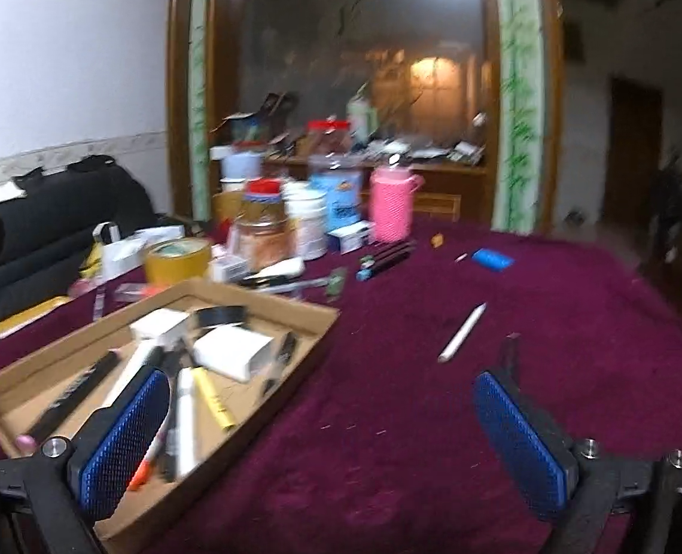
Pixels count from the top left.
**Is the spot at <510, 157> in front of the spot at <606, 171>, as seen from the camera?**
yes

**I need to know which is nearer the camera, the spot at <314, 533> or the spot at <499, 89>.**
spot at <314, 533>

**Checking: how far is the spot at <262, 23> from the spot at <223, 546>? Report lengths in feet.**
6.1

